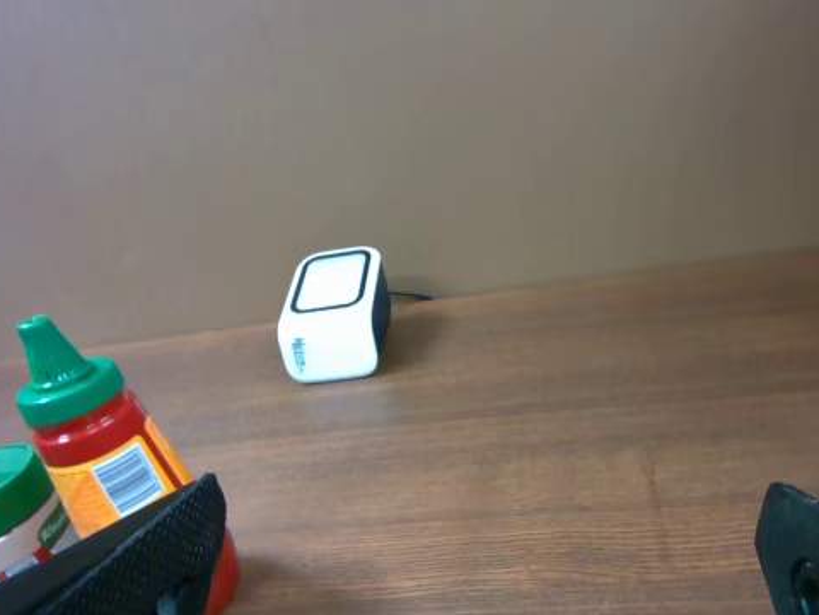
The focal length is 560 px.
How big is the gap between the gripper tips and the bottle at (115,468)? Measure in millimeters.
It measures 240mm.
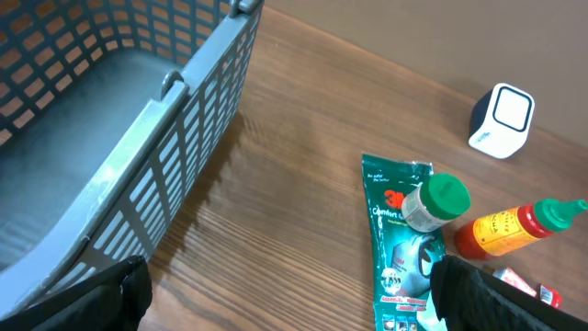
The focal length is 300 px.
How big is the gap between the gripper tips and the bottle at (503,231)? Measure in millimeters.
It measures 429mm.
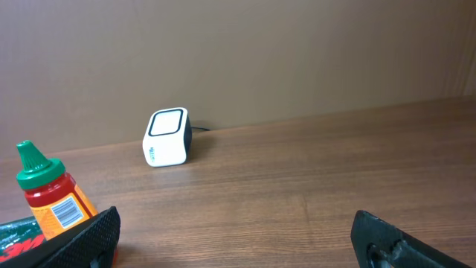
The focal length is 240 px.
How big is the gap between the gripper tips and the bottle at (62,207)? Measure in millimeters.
It measures 137mm.
